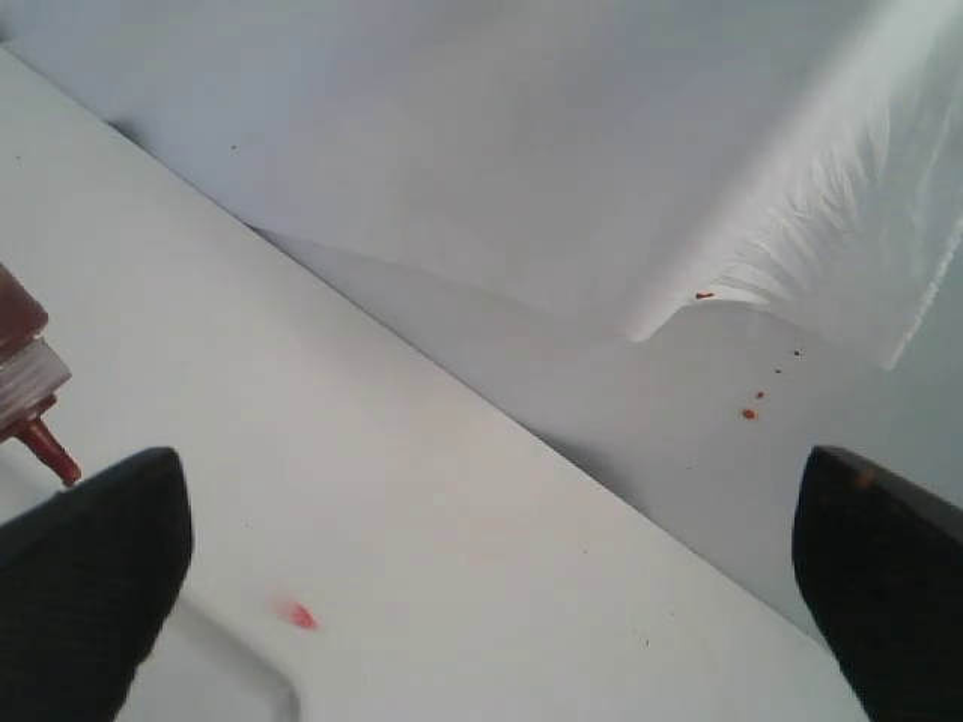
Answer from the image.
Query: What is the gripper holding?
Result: The gripper isn't holding anything; its dark fingers are open.
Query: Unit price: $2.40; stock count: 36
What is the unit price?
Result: The unit price is $2.40.
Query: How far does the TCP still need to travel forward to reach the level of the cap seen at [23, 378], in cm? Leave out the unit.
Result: 16.0
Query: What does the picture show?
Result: A white surface with red marks and part of a red bottle with a nozzle at the left, seen between two dark gripper fingers.
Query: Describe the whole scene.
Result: A plain white surface runs diagonally across the view, with a pale, wrinkled sheet hanging beyond its edge. Part of a red bottle with a whitish cap and red nozzle is at the left, above the corner of a pale object at the lower left. There is a red smear on the surface, small red and dark spots near the sheet, and a dark gripper finger on each side.
